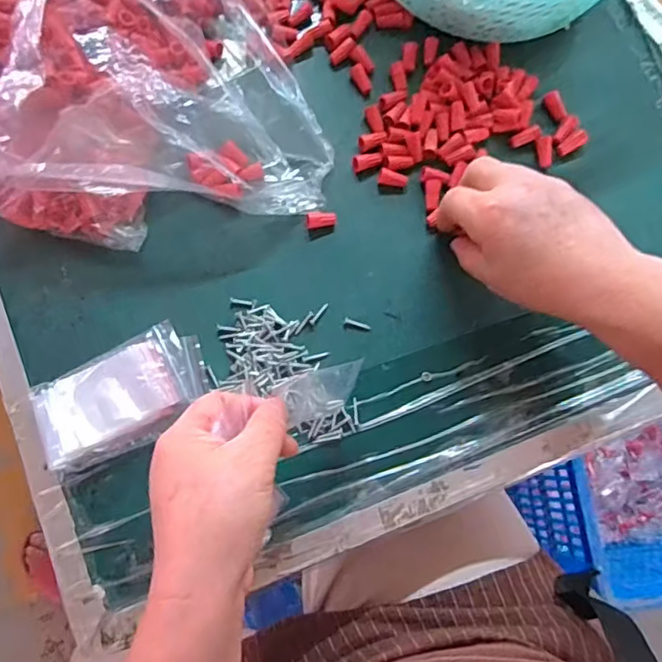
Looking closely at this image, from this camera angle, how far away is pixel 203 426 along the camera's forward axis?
308 millimetres

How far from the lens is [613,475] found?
3.809ft

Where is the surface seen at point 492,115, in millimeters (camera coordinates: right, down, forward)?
(125, -170, 472)

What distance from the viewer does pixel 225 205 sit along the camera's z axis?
437mm

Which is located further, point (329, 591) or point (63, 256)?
point (329, 591)

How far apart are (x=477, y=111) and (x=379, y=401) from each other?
24.6 centimetres

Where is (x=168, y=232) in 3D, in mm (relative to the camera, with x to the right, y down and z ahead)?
(-125, -75, 429)

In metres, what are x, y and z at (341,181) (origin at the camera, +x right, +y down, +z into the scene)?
(0.006, -0.117, 0.457)

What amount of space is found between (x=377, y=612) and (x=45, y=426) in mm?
277

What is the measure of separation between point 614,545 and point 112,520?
41.62 inches

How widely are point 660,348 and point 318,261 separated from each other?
0.746 feet

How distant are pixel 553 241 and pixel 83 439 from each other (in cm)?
32.7

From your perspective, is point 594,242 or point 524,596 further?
point 524,596

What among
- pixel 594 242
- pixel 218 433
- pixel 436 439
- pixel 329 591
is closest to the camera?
pixel 218 433

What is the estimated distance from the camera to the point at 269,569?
1.254ft

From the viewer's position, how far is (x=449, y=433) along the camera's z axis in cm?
41.8

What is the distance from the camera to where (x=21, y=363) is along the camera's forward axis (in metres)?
0.399

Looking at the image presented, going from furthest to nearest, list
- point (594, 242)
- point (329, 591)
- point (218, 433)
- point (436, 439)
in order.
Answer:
point (329, 591)
point (436, 439)
point (594, 242)
point (218, 433)

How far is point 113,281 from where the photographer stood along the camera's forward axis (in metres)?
0.419

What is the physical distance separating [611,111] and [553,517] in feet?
2.143

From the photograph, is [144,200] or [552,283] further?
[144,200]

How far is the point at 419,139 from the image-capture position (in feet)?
1.513

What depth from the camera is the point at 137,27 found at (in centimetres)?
44.6
